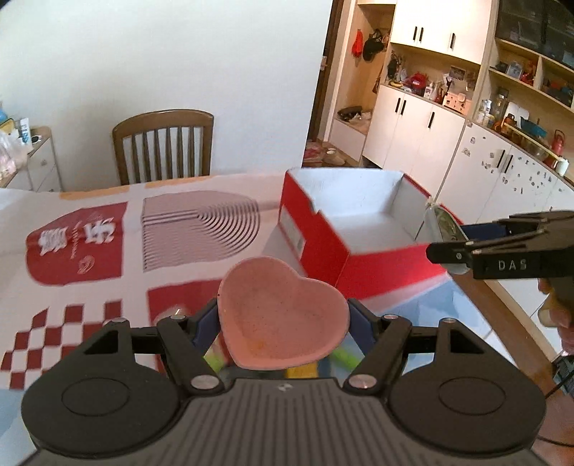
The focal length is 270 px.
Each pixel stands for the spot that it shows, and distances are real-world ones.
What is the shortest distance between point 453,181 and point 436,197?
217mm

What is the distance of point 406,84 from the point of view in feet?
7.013

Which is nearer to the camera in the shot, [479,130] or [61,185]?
[61,185]

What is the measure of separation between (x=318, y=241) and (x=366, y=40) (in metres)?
3.236

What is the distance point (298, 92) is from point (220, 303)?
133.8cm

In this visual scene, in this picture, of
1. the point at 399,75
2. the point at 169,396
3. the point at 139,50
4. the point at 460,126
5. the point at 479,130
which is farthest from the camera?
the point at 399,75

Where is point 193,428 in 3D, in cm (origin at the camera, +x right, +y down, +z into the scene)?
(-1.8, 3.9, 4.2)

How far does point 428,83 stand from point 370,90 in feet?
2.621

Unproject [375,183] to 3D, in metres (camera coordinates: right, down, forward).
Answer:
(0.192, -0.117, 0.538)

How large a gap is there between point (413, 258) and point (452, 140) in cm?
189.5

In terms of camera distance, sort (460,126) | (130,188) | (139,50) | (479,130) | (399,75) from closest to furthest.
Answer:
1. (130,188)
2. (139,50)
3. (479,130)
4. (460,126)
5. (399,75)

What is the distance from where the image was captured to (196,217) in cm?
47.7

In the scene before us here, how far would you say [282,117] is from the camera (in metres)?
1.270

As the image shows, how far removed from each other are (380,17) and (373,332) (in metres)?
3.454

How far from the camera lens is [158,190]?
1.781ft

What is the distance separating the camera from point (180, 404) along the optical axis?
5.0 centimetres

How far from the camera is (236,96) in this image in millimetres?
1104

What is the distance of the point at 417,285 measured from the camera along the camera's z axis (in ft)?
1.430

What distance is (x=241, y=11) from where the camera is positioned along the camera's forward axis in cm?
83.8

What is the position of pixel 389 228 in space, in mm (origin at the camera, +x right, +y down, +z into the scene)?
(229, -23, 557)

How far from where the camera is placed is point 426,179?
6.594 feet

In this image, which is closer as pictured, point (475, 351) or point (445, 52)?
point (475, 351)

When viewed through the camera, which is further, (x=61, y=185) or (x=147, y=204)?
(x=61, y=185)
